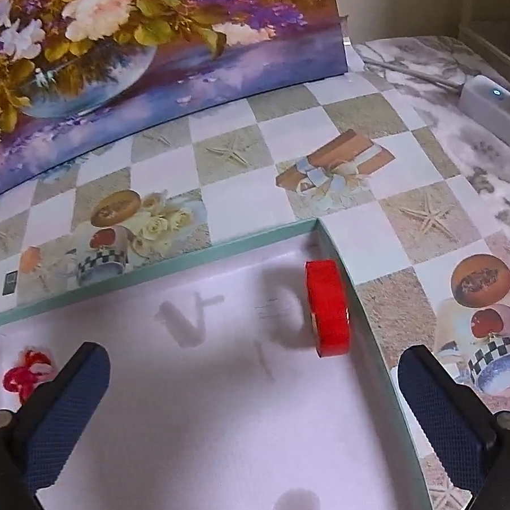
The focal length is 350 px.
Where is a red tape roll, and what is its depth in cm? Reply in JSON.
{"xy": [328, 308], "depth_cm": 16.6}
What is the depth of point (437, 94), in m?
0.315
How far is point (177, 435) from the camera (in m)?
0.192
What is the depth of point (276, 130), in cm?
31.7
